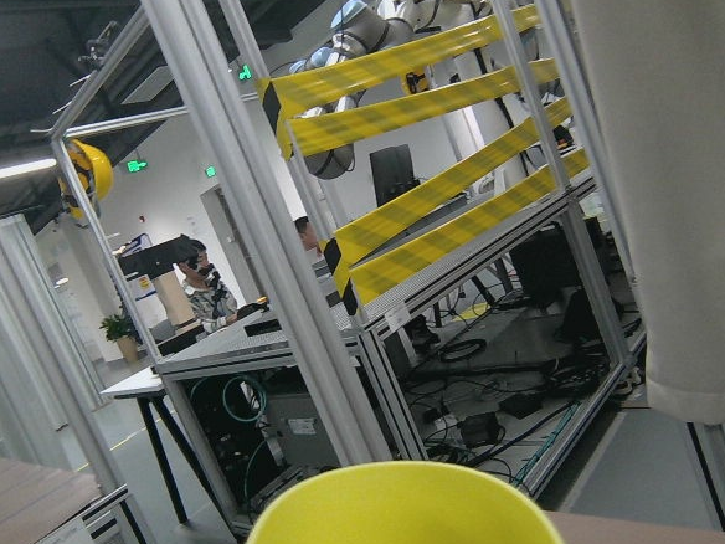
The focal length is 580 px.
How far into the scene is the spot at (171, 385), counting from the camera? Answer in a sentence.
The spot at (171, 385) lies at roughly 7.0 feet from the camera.
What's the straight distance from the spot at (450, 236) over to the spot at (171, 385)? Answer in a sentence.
The distance from the spot at (450, 236) to the spot at (171, 385) is 3.9 feet.
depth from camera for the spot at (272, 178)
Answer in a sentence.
The image puts the spot at (272, 178) at a depth of 1.4 feet.
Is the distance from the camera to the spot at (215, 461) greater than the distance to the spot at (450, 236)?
yep
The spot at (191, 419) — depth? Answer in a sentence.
As far as I can tell, the spot at (191, 419) is 7.2 feet from the camera.
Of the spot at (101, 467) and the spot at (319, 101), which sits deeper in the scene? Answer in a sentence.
As for the spot at (101, 467) and the spot at (319, 101), the farther away is the spot at (319, 101).
